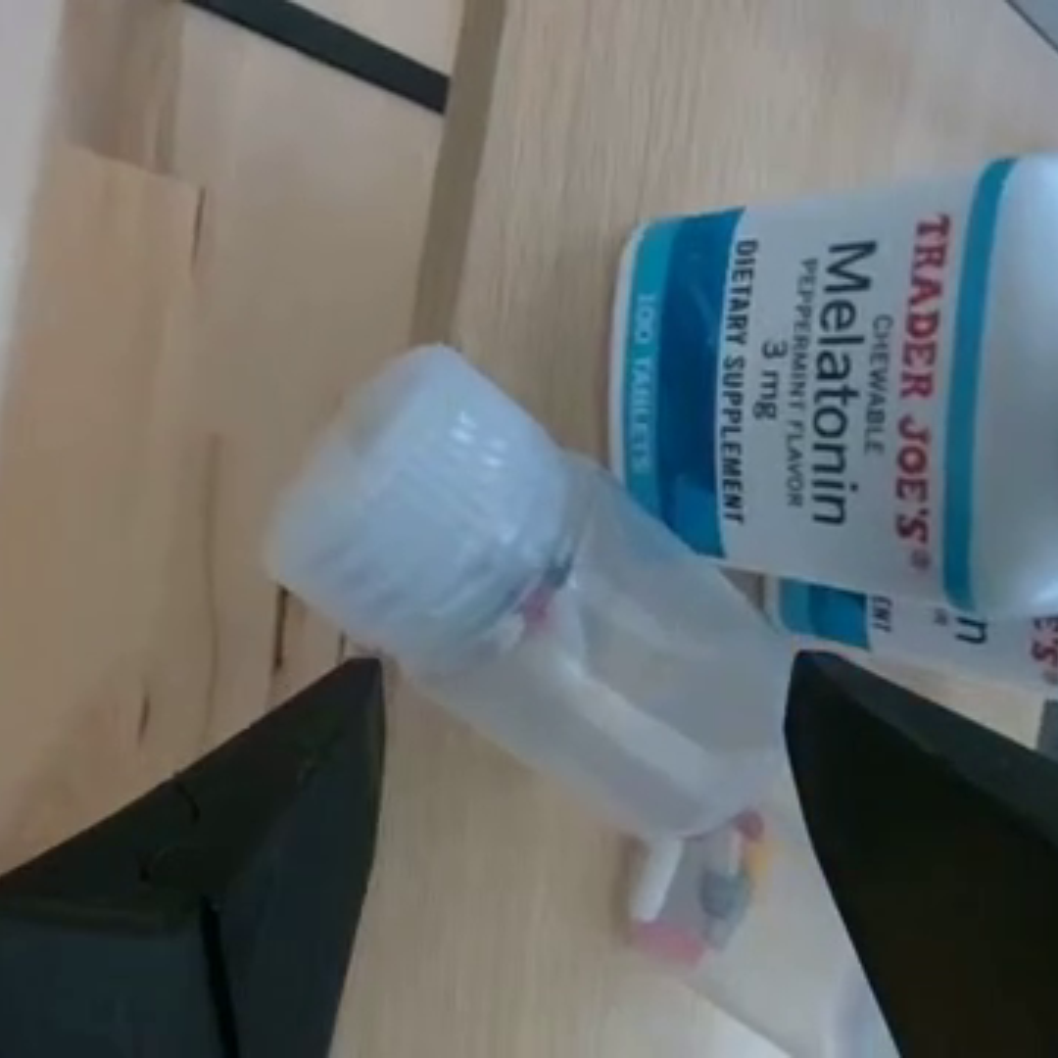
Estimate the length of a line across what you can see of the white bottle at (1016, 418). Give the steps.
Physical size ~ 4.7 cm
Endpoints: (1016, 160), (1016, 615)
Size in the image = 615 - 160 = 455 px
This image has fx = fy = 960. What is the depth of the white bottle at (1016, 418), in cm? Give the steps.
Depth = focal length * physical size / size in the image = 960 * 4.7 / 455 = 9.9 cm
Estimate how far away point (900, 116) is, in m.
0.175
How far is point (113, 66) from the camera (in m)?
0.228
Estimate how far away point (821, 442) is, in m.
0.109
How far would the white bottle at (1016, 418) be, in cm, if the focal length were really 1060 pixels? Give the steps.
Depth = focal length * physical size / size in the image = 1060 * 4.7 / 455 = 10.9 cm
